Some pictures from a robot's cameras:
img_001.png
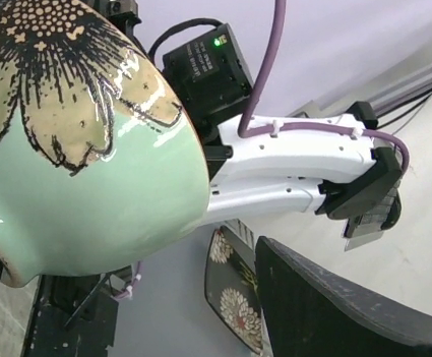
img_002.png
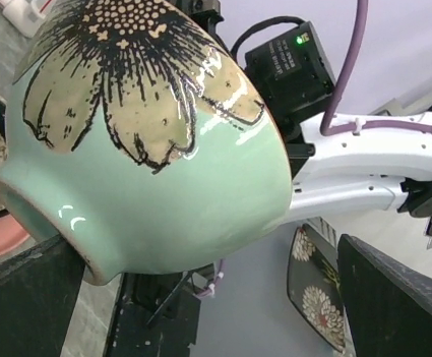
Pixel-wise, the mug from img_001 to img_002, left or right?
Right.
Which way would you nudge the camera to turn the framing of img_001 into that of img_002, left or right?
Left.
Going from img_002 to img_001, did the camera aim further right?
Yes.
